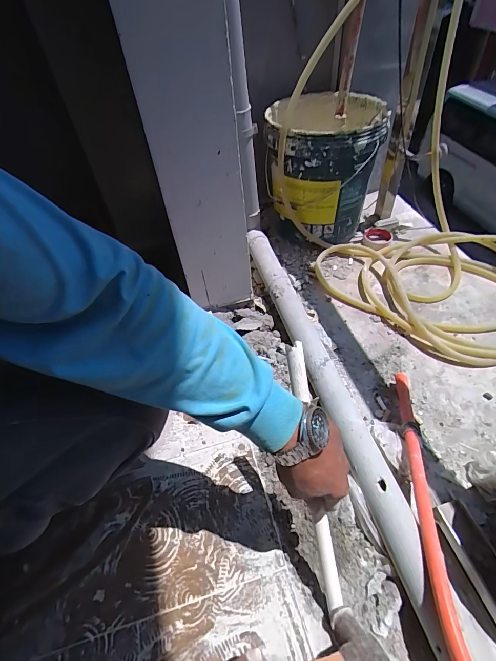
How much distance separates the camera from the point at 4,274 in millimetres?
214

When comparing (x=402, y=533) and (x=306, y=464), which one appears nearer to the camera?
(x=306, y=464)

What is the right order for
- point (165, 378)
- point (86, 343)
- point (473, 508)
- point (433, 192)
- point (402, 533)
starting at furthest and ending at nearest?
point (433, 192) → point (473, 508) → point (402, 533) → point (165, 378) → point (86, 343)

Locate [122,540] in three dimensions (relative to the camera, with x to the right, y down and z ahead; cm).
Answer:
(-18.9, 31.7, 51.5)

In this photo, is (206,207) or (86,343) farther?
(206,207)

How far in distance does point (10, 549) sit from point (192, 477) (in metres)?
0.267

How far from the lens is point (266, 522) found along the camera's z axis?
0.516 m

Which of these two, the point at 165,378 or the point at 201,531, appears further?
the point at 201,531

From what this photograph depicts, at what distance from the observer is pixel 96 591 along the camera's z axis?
1.564 feet

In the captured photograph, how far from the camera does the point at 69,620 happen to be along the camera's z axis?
0.457 meters

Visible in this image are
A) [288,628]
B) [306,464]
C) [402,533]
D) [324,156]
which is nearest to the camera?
[306,464]

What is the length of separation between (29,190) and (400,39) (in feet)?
3.177

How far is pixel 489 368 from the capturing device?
0.723 m

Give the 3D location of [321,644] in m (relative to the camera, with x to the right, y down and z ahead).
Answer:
(0.093, 0.396, 0.430)

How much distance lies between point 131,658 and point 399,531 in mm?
387

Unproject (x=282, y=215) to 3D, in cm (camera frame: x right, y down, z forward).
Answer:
(9.9, -33.3, 99.3)

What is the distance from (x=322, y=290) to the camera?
0.901 metres

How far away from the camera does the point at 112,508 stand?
0.544 meters

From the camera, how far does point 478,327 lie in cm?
79.9

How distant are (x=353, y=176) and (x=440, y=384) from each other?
52.3 centimetres

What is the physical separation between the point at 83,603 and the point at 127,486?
0.154m

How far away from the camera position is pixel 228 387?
1.059 feet

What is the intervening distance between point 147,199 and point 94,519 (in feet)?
2.622
